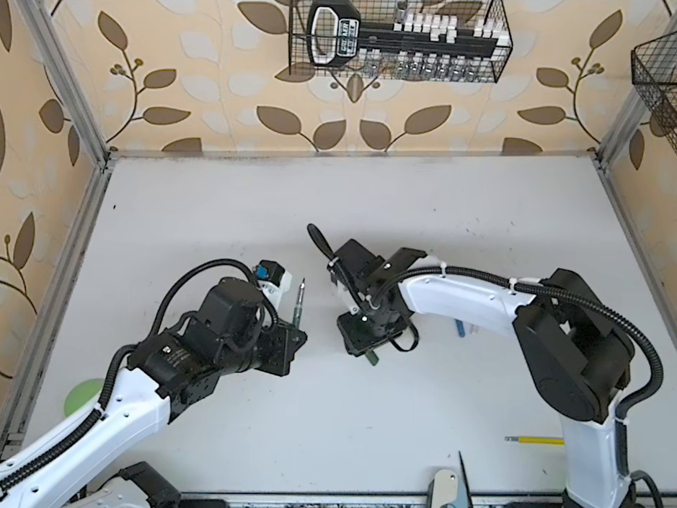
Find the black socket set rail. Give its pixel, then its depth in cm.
(406, 45), 85.8 cm
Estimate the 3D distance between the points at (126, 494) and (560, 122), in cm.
108.8
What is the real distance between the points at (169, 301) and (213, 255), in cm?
34.8
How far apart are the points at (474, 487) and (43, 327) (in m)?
0.809
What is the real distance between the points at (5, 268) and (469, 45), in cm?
86.5
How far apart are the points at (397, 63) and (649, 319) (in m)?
0.651
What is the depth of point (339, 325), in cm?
84.7
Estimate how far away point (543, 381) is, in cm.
52.3
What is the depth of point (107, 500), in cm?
60.7
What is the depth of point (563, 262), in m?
1.056
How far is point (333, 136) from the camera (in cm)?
122.6
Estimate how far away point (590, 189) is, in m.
1.173
